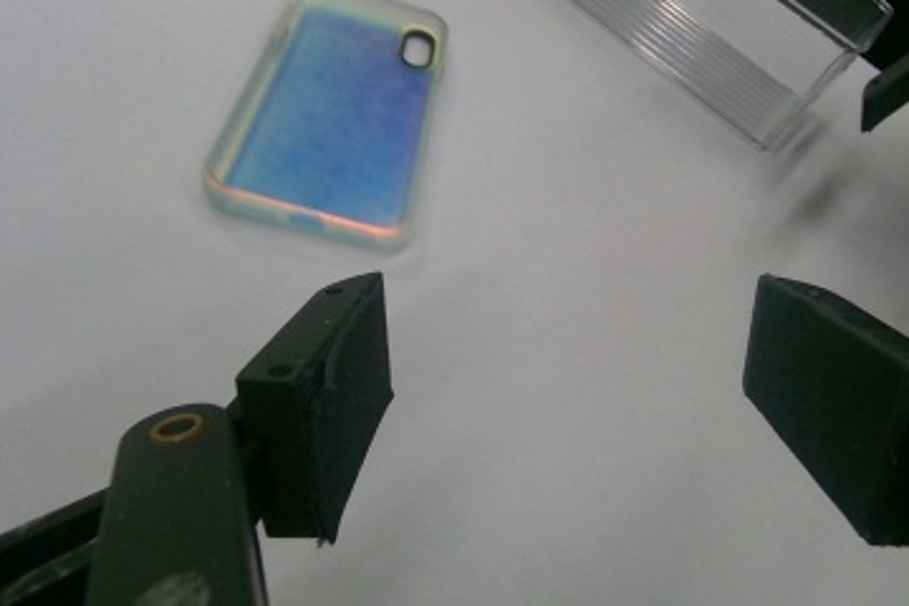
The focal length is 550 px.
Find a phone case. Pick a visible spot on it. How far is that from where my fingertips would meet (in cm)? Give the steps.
Where the fingertips would meet: at (562, 334), depth ≈ 11.2 cm
Phone case: at (314, 162), depth ≈ 21.4 cm
Forward = object depth - fingertip depth = 21.4 - 11.2 = 10.2 cm
Right of the fingertips ≈ -8.7 cm
Down from the fingertips ≈ -6.1 cm
Total distance = sqrt(forward^2 + right^2 + down^2) = sqrt(10.2^2 + (-8.7)^2 + (-6.1)^2) = 14.7 cm
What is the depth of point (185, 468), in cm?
6.3
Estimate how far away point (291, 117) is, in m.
0.223
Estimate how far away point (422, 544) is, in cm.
15.6
